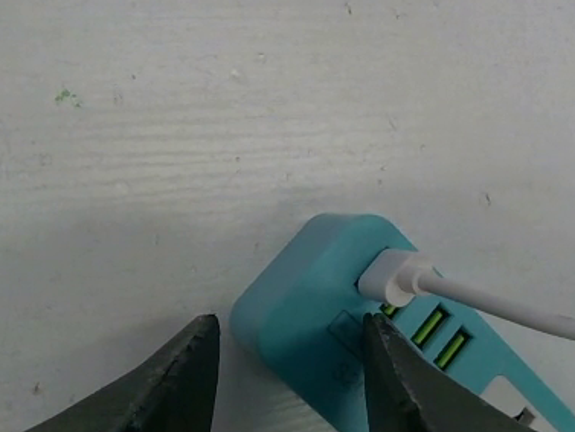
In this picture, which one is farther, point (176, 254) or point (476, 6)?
point (476, 6)

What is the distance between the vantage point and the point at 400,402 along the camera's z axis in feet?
0.297

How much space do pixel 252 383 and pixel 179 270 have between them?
0.129 feet

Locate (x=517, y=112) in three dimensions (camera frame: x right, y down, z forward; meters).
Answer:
(0.078, -0.035, 0.197)

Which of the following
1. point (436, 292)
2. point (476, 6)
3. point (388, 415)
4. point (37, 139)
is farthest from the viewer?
point (476, 6)

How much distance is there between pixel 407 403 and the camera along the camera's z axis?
0.089m

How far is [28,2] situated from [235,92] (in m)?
0.058

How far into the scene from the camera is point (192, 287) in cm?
16.9

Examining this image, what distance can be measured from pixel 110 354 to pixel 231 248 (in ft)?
0.143

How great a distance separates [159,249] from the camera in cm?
16.7

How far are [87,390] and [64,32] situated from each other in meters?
0.095

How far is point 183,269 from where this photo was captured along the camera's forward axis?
0.551ft

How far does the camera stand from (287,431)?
0.175 m

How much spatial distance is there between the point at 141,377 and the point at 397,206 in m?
0.105

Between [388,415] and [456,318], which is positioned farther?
[456,318]

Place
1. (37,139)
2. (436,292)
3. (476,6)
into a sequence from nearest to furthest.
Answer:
(436,292) → (37,139) → (476,6)

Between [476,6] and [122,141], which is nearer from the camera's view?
[122,141]

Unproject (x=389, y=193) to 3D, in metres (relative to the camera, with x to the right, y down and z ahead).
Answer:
(0.032, -0.007, 0.185)

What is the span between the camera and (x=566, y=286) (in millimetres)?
202

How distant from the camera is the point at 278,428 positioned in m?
0.175

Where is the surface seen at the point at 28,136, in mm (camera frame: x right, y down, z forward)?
(-67, -20, 158)

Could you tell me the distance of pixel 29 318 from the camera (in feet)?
0.518

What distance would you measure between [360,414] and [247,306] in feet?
0.134
